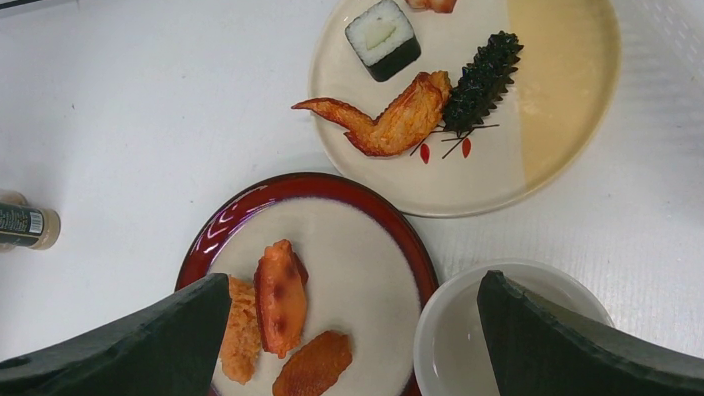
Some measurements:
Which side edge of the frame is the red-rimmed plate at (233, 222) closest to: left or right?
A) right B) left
B) left
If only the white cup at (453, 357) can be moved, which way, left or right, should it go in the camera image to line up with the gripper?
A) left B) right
A) left
